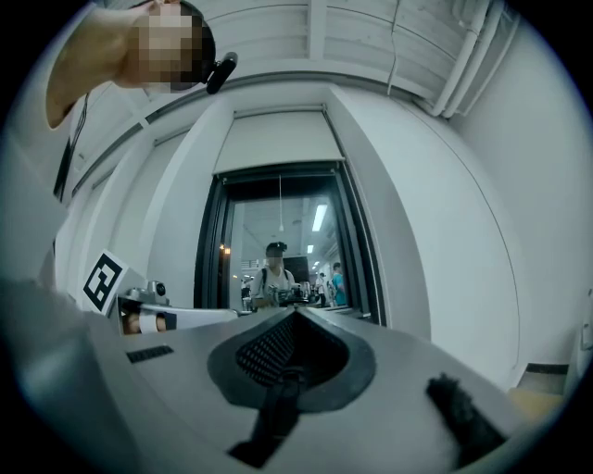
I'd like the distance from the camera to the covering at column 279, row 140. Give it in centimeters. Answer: 75.5
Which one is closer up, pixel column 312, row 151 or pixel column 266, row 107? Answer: pixel column 312, row 151
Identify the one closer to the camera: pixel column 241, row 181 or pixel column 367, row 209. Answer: pixel column 367, row 209
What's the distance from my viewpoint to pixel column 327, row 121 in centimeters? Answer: 86.3
